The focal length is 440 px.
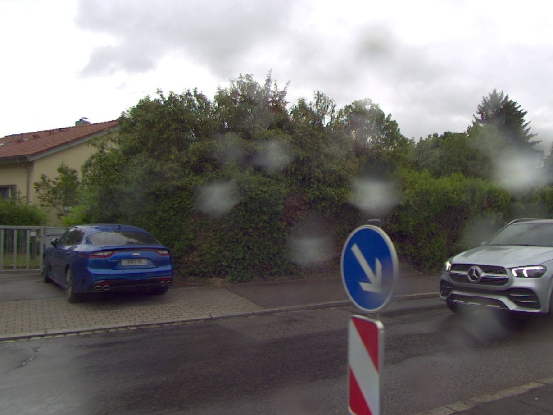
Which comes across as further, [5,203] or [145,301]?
[5,203]

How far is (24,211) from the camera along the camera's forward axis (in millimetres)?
19749

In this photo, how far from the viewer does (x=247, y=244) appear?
10.9 metres

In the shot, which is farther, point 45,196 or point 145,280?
point 45,196

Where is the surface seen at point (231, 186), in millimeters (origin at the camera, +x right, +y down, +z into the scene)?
(-1030, -463, 10381)

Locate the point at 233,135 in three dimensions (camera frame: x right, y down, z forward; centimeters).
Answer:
(-108, -176, 1147)

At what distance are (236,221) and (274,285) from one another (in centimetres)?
180

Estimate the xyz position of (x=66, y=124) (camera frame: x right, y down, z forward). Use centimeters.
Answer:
(-1419, -536, 3119)

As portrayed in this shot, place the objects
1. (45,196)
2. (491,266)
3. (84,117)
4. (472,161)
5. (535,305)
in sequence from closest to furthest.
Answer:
(535,305) → (491,266) → (45,196) → (472,161) → (84,117)

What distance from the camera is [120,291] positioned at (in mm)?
8771

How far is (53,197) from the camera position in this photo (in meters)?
25.7

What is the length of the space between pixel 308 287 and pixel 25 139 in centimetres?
2504

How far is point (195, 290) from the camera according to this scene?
9401 millimetres

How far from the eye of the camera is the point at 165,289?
30.5 feet

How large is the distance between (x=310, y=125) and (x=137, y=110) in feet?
15.9

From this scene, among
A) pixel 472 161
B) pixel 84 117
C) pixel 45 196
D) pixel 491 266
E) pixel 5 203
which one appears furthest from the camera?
pixel 84 117

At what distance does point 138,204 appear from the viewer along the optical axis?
11725mm

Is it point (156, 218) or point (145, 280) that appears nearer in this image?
point (145, 280)

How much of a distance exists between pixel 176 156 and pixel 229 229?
88.2 inches

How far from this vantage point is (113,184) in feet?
38.9

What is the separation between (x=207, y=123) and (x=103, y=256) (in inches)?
191

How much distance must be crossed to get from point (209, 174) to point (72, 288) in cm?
402

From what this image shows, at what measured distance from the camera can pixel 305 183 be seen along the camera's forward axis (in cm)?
1166
